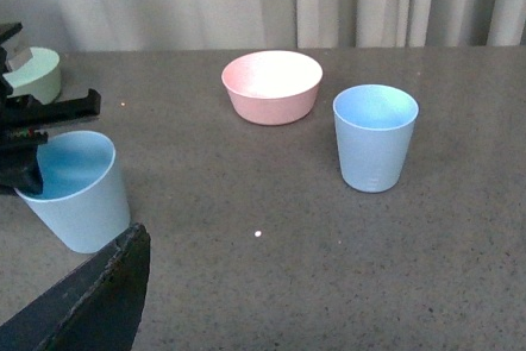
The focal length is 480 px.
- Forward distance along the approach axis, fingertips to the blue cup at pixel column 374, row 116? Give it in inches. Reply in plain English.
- Around 13 inches to go.
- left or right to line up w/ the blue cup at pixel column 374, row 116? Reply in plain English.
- Hmm, right.
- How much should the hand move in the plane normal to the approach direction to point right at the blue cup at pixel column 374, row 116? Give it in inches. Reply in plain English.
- Go 2 inches to the right and 6 inches down.
